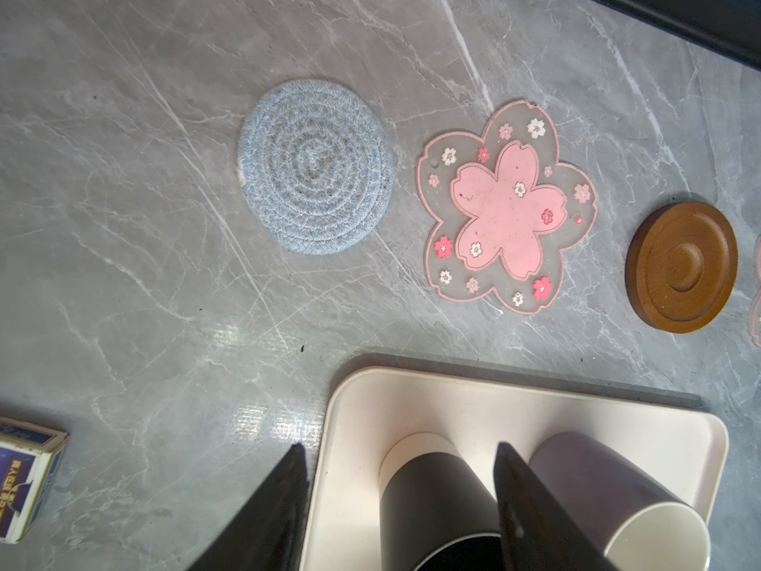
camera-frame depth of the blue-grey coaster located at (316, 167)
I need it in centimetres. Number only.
22.0
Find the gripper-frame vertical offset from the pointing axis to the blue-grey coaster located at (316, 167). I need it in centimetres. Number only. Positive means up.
5.4
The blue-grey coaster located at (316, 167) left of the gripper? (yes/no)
Yes.
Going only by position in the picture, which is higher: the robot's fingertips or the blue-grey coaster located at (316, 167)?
The blue-grey coaster located at (316, 167).
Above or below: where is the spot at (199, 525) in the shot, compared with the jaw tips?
Below.
